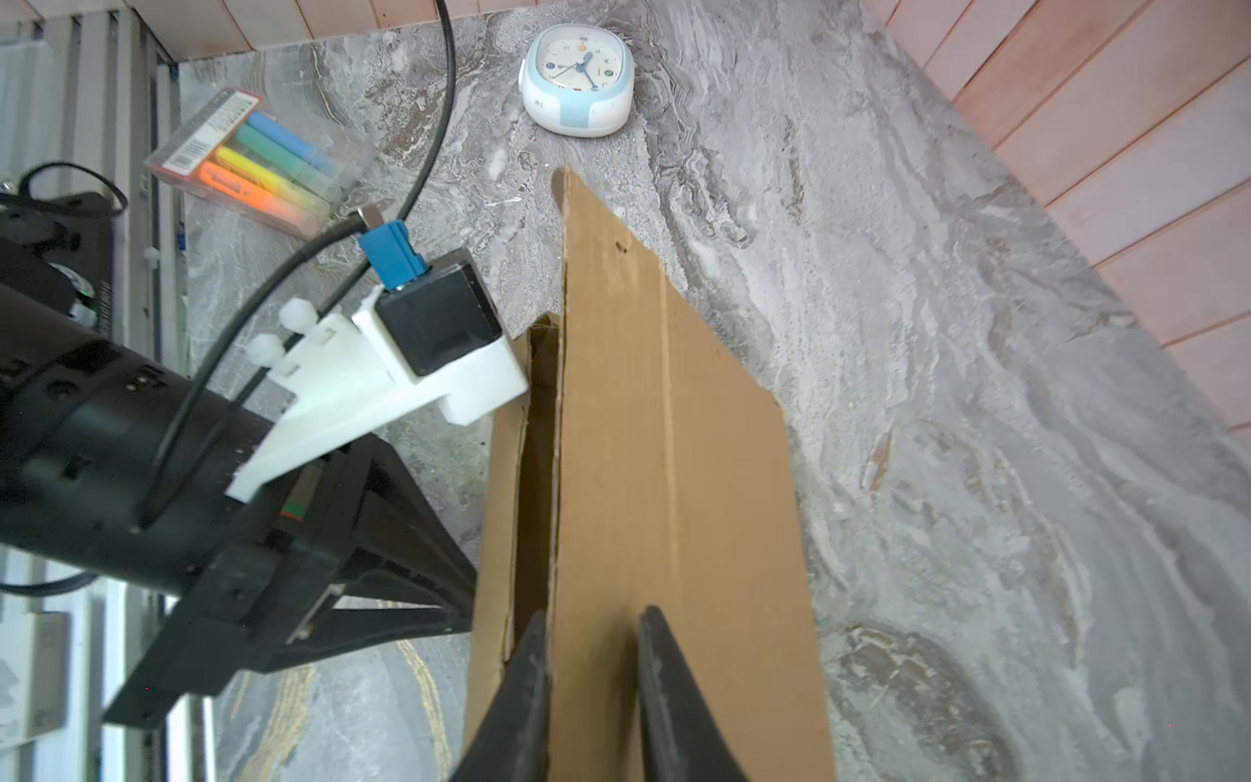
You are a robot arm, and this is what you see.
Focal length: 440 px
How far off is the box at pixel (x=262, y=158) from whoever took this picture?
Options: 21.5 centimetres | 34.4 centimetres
34.4 centimetres
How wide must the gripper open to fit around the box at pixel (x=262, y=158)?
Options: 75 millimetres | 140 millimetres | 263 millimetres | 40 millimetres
140 millimetres
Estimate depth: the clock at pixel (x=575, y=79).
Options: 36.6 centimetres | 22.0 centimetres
36.6 centimetres
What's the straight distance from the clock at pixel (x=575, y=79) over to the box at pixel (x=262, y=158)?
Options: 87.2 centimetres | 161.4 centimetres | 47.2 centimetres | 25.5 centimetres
25.5 centimetres
